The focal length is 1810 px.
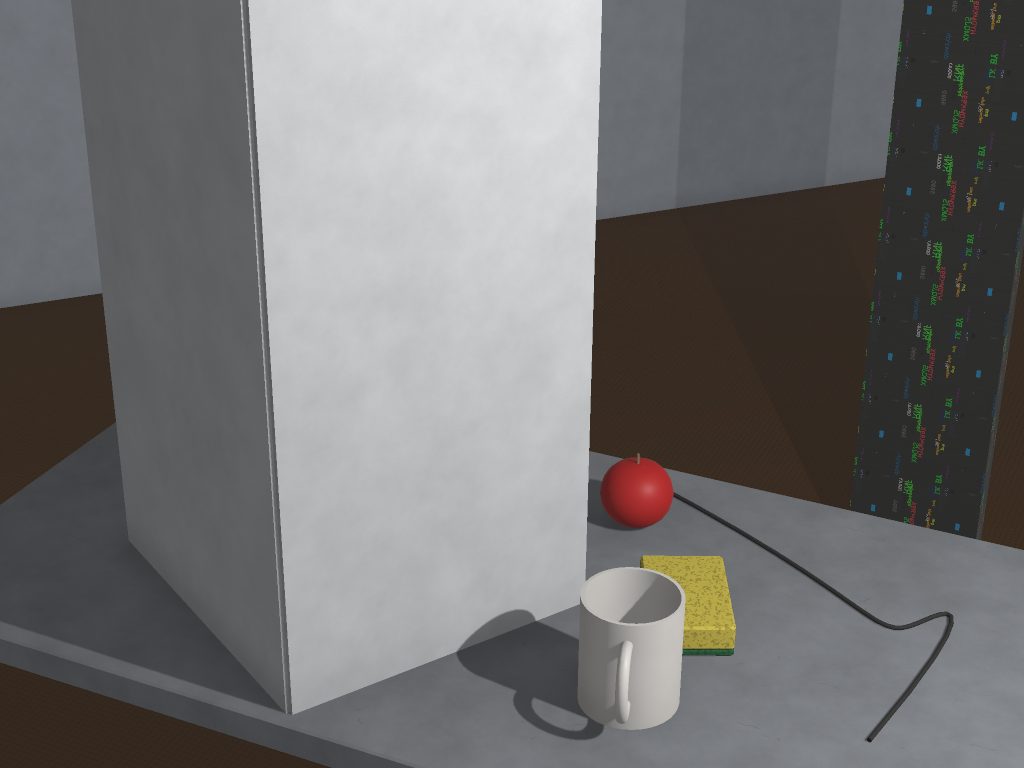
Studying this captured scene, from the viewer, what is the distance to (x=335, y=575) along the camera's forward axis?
4.672 ft

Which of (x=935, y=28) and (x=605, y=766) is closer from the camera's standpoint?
(x=605, y=766)

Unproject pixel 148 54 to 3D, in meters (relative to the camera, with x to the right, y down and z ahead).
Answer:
(-0.271, -0.246, 1.347)

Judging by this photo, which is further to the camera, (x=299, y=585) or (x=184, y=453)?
(x=184, y=453)

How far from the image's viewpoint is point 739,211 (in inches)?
185.01

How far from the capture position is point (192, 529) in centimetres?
153.2

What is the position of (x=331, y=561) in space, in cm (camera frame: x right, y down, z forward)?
(-14.2, 13.9, 141.6)

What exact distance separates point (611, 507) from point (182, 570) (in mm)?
399

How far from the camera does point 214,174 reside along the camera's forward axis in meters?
1.30

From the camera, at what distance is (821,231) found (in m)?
4.58

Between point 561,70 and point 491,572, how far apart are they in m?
0.43

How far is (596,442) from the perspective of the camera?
359.2 cm

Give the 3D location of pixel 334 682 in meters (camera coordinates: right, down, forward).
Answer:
(-0.144, 0.243, 1.467)

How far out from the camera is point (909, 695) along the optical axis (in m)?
1.48

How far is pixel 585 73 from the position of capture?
137.2 centimetres

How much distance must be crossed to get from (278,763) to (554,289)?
1471 millimetres

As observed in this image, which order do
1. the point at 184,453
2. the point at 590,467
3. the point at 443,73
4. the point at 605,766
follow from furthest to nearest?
1. the point at 590,467
2. the point at 184,453
3. the point at 605,766
4. the point at 443,73

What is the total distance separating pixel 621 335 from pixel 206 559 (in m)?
2.57

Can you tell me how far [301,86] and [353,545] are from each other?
0.38 m

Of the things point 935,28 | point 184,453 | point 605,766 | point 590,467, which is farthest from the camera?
point 935,28

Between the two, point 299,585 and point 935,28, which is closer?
point 299,585

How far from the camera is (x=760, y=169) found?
4764 millimetres

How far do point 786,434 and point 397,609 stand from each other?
2.25m
